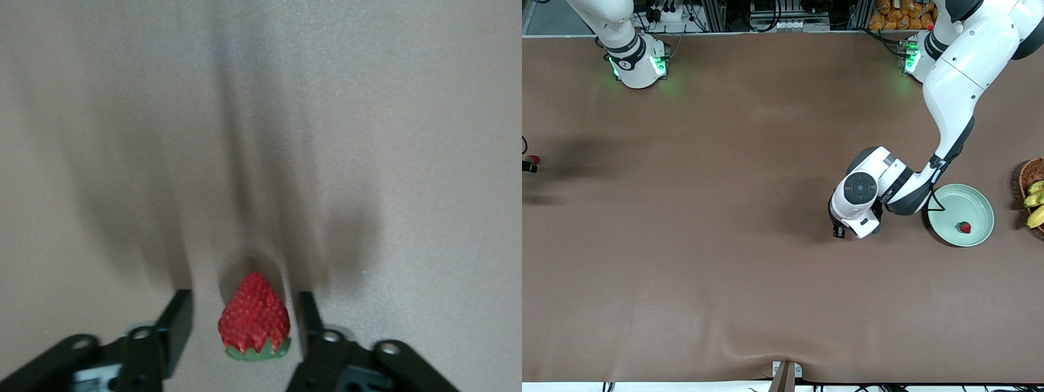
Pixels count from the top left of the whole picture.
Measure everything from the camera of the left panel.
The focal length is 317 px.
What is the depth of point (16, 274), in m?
0.164
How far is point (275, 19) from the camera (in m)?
0.130
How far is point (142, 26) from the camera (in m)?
0.136
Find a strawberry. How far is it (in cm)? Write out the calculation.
Location: (254, 319)
Endpoints: (254, 272), (254, 360)
Apparent span = 360 - 272 = 88 px
True span ≈ 3.6 cm
Depth = focal length × true span / apparent span = 317 × 3.6 / 88 = 13.0 cm
